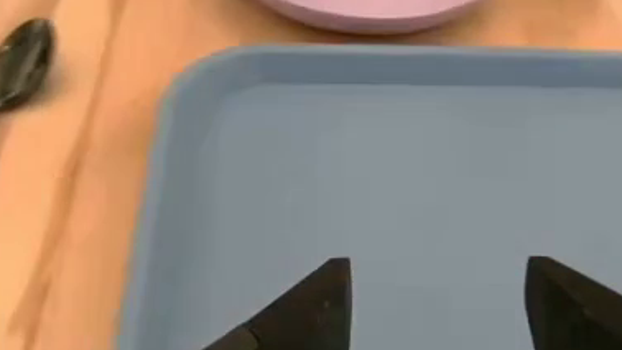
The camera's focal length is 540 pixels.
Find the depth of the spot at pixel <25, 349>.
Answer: I'd estimate 25.9 centimeters.
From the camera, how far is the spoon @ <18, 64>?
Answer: Roughly 34.9 centimeters.
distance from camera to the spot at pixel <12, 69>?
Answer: That's 34.9 centimeters.
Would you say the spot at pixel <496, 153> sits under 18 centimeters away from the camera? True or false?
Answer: false
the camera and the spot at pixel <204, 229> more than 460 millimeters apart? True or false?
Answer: false
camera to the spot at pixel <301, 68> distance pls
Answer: It's roughly 36.0 centimeters from the lens.
